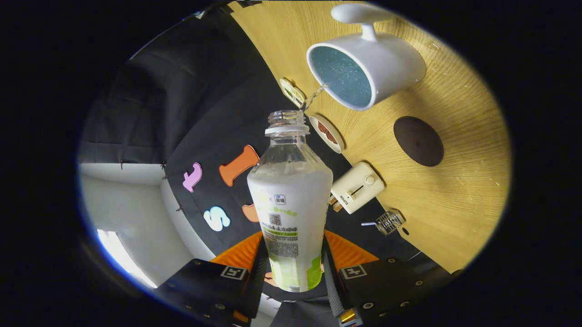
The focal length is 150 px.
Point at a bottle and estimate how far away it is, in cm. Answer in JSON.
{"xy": [289, 180], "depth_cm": 8.3}
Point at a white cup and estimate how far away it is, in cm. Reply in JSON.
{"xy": [370, 80], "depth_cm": 6.0}
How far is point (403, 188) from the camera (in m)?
0.285
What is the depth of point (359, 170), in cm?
38.8
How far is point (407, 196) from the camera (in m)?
0.286
